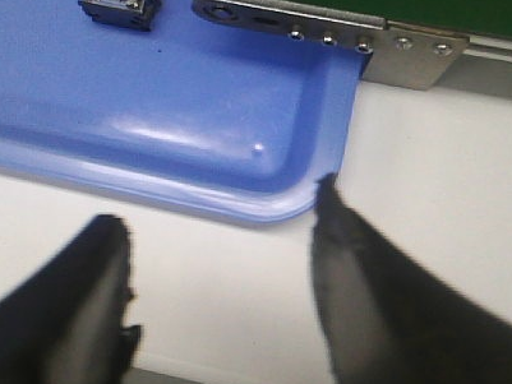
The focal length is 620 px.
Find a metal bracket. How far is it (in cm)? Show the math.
Location: (413, 56)
Endpoints: (193, 9), (449, 65)
Size in pixels = √((449 − 193)² + (65 − 9)²) = 262 px
Actual size ≈ 11.6 cm
Distance from the camera = focal length × actual size ÷ size in pixels = 620 × 11.6 ÷ 262 = 27.5 cm
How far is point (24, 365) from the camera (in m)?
0.071
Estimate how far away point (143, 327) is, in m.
0.292
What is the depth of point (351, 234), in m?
0.100
